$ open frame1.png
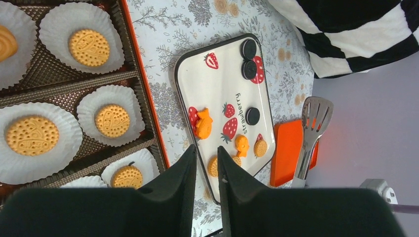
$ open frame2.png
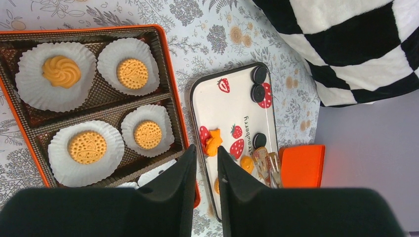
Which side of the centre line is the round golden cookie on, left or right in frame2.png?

Left.

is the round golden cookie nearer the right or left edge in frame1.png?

Left.

